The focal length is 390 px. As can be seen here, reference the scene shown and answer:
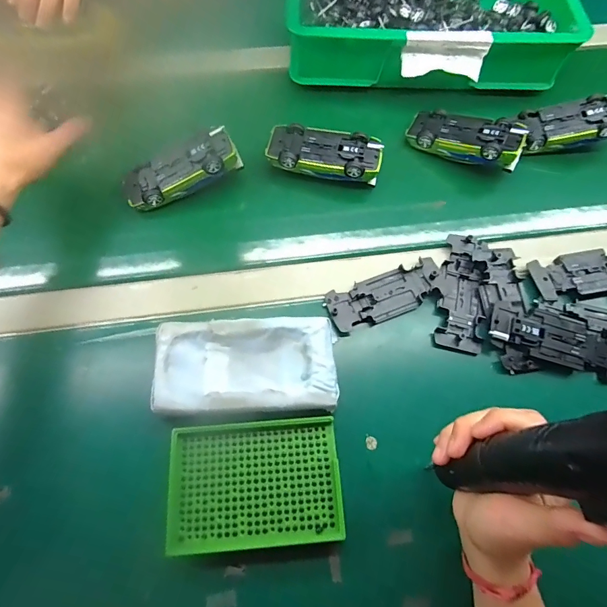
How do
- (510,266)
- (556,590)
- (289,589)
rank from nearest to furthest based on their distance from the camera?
(289,589) → (510,266) → (556,590)

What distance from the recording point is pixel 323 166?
431 mm

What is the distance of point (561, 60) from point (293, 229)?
1.309 ft

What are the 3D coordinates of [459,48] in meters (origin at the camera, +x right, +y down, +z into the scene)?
(0.188, -0.309, 0.453)

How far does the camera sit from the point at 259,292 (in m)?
0.41

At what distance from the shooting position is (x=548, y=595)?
483 mm

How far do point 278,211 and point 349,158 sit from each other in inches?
4.98

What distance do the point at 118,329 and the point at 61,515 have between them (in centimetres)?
16.6

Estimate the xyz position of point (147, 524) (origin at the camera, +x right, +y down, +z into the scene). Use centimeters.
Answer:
(-13.6, 19.2, 34.9)

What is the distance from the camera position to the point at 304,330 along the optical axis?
36.0 cm

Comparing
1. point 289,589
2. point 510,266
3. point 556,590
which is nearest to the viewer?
point 289,589

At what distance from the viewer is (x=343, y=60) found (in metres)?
0.47

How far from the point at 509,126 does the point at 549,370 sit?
27.5cm

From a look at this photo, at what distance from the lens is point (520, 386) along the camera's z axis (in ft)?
1.26

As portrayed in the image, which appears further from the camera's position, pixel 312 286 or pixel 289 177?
pixel 289 177

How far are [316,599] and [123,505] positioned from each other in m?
0.18

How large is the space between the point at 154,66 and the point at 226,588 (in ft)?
1.77

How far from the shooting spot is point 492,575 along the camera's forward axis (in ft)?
0.86

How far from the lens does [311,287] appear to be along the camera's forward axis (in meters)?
0.41

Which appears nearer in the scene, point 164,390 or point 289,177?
point 164,390

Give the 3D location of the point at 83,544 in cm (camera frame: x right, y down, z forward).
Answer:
(-18.7, 20.4, 34.0)

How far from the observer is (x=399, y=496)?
346 mm

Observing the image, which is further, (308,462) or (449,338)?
(449,338)
